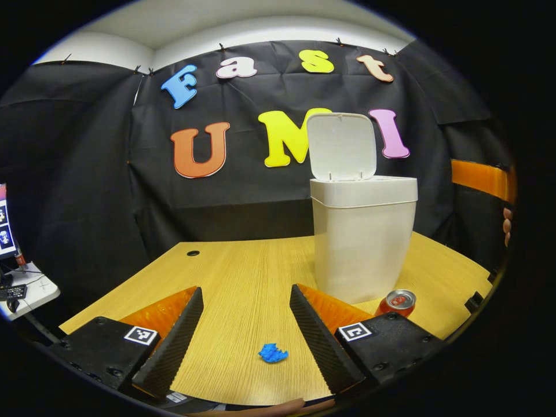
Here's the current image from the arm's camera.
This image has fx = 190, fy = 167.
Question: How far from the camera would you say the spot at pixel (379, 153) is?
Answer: 76.1 cm

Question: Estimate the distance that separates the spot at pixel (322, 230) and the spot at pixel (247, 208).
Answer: 49.5 cm

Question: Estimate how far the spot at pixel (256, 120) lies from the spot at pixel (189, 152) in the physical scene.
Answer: 35.9 cm

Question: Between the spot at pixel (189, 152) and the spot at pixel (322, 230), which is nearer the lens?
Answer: the spot at pixel (322, 230)

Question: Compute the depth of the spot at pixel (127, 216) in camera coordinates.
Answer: 73.0 cm

